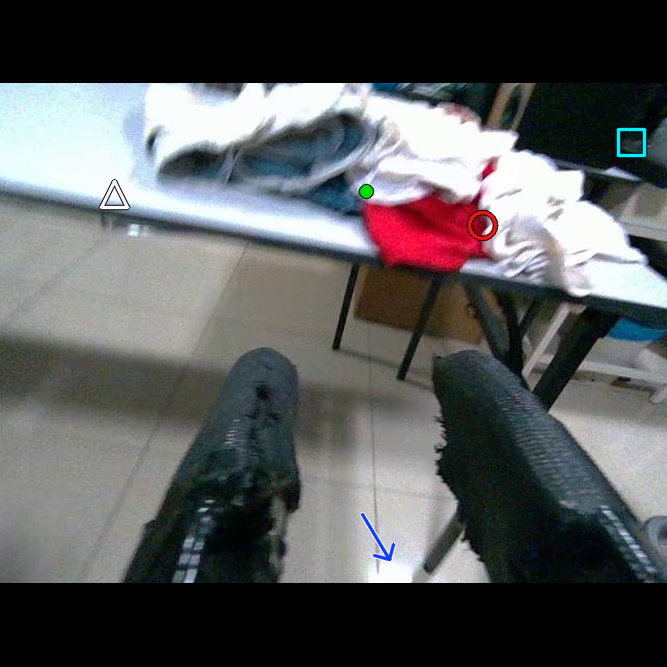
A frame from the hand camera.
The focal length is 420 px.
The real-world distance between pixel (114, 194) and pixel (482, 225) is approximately 390 millimetres.
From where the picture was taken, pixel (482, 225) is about 478 millimetres away.
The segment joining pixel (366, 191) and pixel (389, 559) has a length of 741 millimetres.
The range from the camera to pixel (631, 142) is 1064 millimetres.
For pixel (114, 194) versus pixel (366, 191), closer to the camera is pixel (114, 194).
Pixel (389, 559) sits 860 millimetres from the camera.
